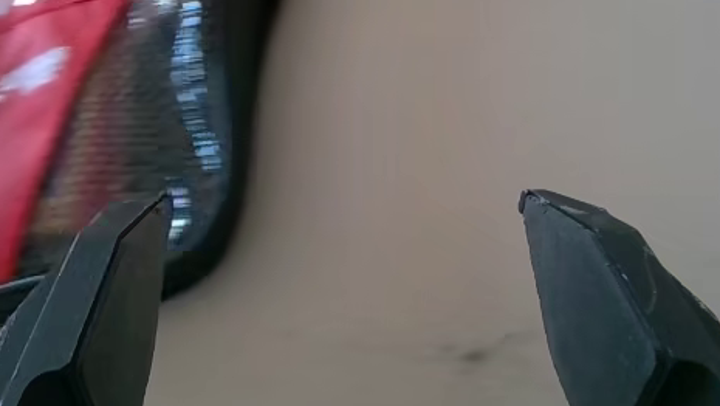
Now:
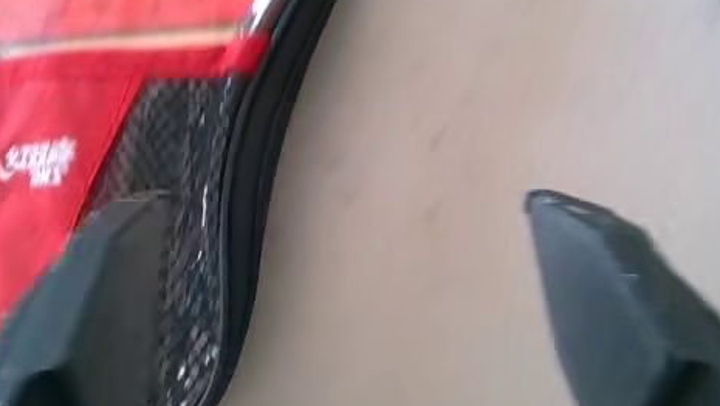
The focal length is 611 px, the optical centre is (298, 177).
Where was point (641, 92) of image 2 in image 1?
out of view
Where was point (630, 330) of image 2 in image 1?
on the gripper
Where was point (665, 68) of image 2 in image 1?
out of view
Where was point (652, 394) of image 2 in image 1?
on the gripper
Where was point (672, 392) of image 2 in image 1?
on the gripper
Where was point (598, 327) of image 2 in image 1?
on the gripper
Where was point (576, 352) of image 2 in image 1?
on the gripper
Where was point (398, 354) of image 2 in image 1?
out of view
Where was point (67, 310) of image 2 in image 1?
on the gripper
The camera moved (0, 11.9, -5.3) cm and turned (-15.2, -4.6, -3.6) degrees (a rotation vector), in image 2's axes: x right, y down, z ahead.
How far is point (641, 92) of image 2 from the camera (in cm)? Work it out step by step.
In image 1: out of view, so can't triangulate
Estimated depth ≈ 17.0 cm
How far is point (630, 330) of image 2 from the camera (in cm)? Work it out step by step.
In image 1: it moves with the camera, so can't triangulate
Estimated depth ≈ 8.1 cm
